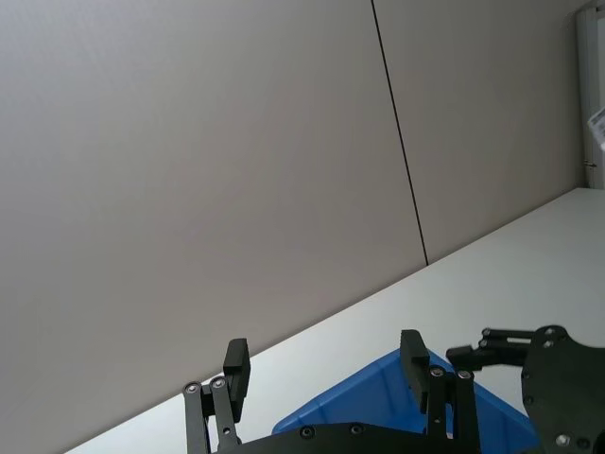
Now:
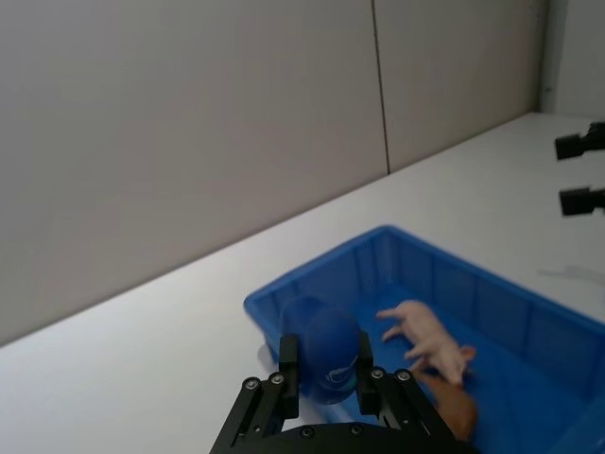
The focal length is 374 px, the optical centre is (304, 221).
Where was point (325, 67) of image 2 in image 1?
[355, 174]
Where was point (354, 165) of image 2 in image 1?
[391, 259]
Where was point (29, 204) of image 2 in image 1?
[95, 320]
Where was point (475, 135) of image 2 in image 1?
[517, 216]
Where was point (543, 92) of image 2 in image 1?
[589, 166]
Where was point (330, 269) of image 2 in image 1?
[357, 392]
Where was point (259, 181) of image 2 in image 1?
[297, 282]
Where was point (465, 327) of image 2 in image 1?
out of view
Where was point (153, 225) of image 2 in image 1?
[200, 331]
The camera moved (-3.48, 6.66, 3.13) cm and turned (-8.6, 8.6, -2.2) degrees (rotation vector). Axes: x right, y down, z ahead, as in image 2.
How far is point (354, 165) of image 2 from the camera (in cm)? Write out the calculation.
In image 1: (391, 259)
Lens distortion: small
Corrected for the turn = (391, 259) rotated by (8.6, -8.6, 2.2) degrees = (333, 205)
Disparity in y = 205 − 165 = 40 px
Pixels from centre = 205 − 221 = -16 px
Depth = (focal length × move down − pixels from centre × move ahead) / disparity = (374 × 6.66 − (-16) × 3.13) / 40 = (2490.84 − (-50.08)) / 40 = 2540.92 / 40 = 63.5 cm
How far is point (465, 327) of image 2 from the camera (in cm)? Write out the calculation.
In image 1: out of view, so can't triangulate
Estimated depth ≈ 33.7 cm
